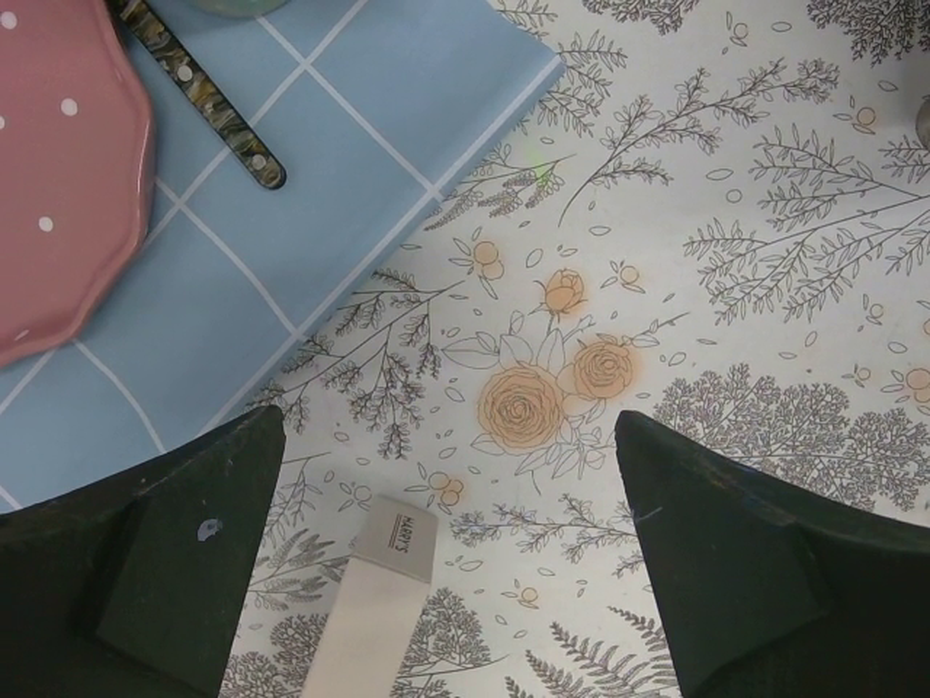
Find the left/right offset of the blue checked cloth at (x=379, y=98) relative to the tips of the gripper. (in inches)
It's 1.2 inches to the left.
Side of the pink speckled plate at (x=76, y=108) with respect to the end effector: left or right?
I'd say left.
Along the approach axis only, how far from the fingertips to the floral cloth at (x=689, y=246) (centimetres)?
The floral cloth at (x=689, y=246): 11.4 centimetres.
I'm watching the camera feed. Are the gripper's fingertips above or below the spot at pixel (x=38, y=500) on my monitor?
The gripper's fingertips appear above the spot at pixel (x=38, y=500) in the picture.
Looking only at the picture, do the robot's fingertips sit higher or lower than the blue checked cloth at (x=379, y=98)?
In the picture, the robot's fingertips appear lower than the blue checked cloth at (x=379, y=98).
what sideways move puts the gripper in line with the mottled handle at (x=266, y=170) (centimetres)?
My estimate is 7.9 centimetres to the left.
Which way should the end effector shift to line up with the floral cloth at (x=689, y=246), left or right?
Right for the floral cloth at (x=689, y=246).
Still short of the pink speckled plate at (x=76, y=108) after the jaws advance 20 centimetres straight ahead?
No
